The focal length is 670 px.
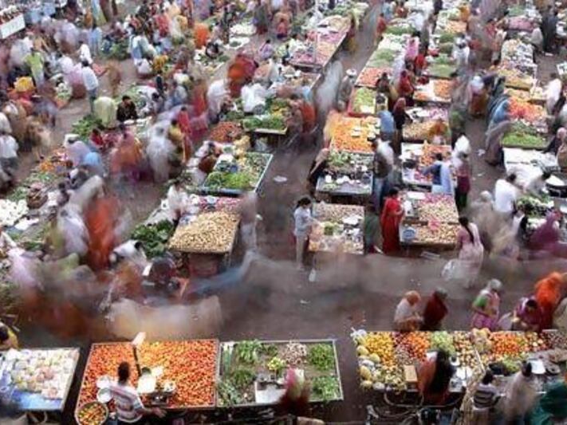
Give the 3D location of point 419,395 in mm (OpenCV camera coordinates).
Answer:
(2102, 2844, 10434)

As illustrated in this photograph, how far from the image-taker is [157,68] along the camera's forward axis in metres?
21.5

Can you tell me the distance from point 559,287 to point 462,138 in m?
4.97

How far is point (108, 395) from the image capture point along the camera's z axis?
979 cm

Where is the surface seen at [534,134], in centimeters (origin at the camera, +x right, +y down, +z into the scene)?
(637, -198, 1704)

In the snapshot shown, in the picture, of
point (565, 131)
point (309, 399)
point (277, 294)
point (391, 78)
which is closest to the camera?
point (309, 399)

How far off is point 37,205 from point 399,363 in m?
8.73

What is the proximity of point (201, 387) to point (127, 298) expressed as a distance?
241 centimetres

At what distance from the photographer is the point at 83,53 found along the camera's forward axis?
21628mm

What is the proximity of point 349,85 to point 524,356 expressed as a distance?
10.4 m

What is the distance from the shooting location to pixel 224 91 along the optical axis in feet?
61.1

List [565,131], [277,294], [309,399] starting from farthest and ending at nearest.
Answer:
1. [565,131]
2. [277,294]
3. [309,399]

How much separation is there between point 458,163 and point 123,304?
7966 mm

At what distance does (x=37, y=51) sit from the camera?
69.6 feet

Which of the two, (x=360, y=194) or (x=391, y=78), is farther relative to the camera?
(x=391, y=78)

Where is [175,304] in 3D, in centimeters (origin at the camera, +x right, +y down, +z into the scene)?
(-189, 161, 1184)

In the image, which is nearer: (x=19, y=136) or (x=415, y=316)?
(x=415, y=316)

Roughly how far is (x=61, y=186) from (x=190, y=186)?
2.71 m

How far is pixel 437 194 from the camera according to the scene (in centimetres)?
1454

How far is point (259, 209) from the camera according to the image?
50.4 feet

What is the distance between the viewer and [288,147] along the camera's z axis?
17.7 meters

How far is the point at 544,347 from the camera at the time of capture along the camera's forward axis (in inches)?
419
